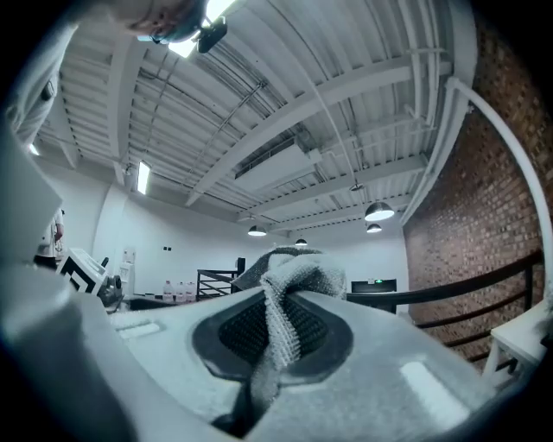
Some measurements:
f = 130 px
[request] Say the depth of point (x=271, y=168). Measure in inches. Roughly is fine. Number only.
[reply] 81
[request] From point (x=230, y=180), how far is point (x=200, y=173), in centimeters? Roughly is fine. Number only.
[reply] 70
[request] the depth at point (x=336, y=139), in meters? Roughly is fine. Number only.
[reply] 1.62
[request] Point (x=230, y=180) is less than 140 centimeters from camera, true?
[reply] no
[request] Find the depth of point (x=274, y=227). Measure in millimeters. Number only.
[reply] 5764
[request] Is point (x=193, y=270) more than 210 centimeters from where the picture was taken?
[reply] yes
